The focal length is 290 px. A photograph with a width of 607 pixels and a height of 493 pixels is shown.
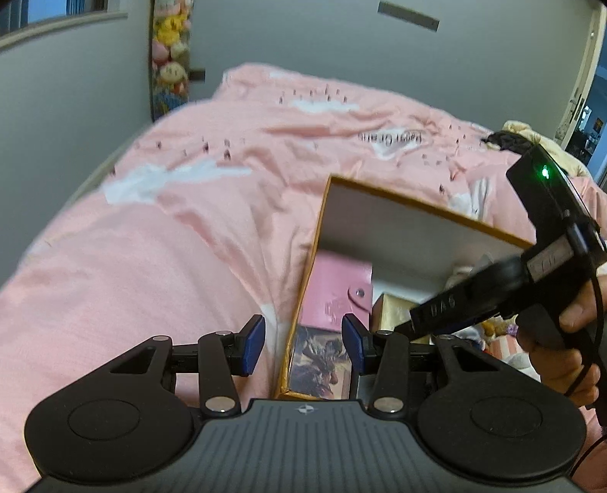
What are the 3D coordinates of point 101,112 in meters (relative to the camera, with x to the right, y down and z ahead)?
(-1.098, -0.733, 1.139)

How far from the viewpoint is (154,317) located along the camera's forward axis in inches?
5.70

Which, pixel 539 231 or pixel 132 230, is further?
pixel 132 230

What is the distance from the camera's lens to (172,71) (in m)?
1.432

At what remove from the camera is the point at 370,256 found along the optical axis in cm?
35.8

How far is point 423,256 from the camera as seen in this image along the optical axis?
1.110 feet

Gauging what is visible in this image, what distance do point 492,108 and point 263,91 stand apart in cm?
179.6

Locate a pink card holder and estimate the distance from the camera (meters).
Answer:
(340, 292), 0.309 meters

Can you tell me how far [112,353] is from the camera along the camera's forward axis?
0.114 meters

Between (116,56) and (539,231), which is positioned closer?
(539,231)

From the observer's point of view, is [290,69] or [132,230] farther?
[290,69]

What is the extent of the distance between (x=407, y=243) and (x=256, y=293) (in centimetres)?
18.6

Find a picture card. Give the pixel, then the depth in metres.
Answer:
[319, 365], 0.244 metres

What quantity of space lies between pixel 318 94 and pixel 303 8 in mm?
1149

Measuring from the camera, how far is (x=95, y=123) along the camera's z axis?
1.127m

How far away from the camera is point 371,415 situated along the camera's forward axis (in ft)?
0.188

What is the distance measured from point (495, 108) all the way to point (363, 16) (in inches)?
45.00

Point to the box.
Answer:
(304, 288)

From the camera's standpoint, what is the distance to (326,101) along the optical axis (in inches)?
29.43

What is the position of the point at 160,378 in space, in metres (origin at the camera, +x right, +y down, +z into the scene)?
(-0.041, 0.037, 0.068)

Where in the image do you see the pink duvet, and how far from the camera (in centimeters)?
(181,242), 21.2 centimeters
